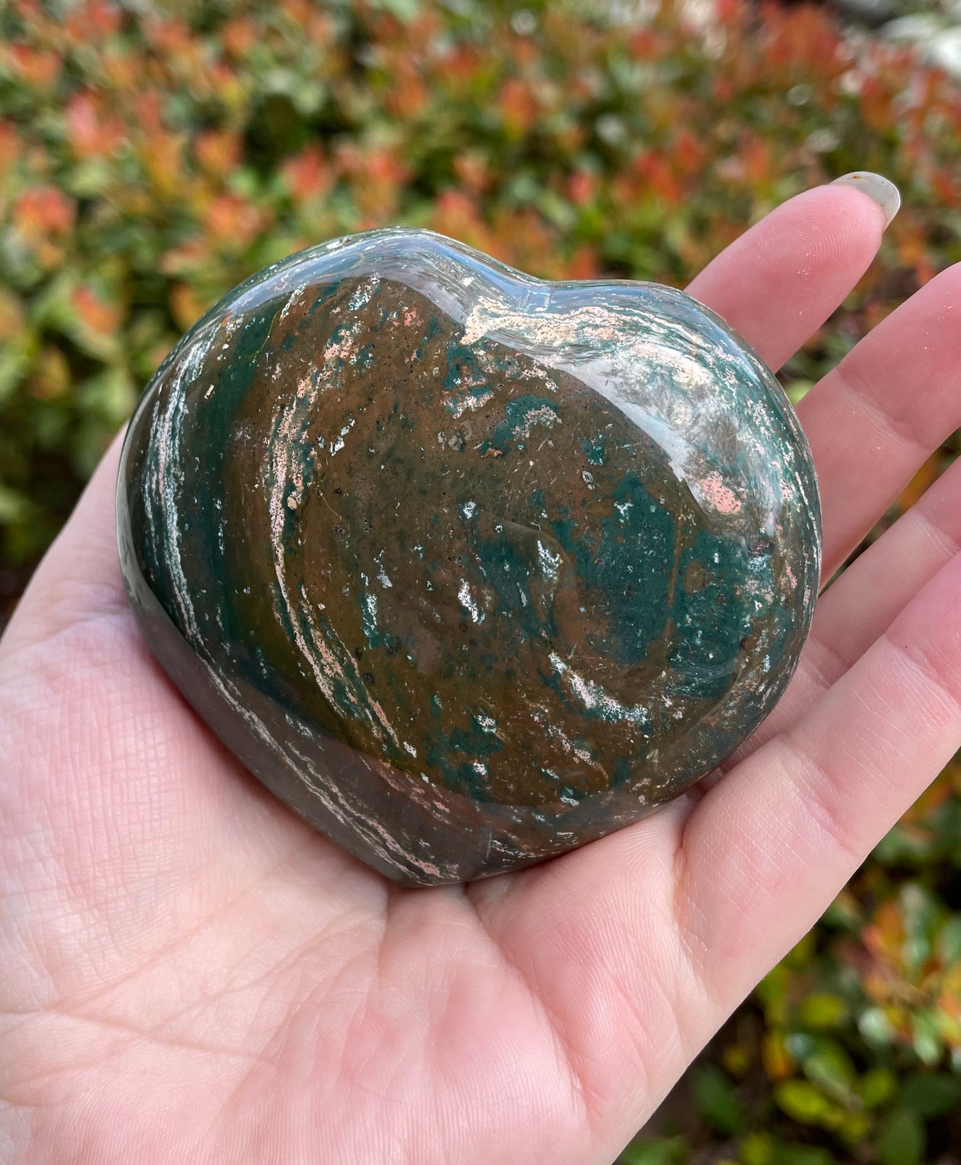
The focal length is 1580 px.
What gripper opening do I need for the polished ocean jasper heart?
Best guess: 3.4 inches.

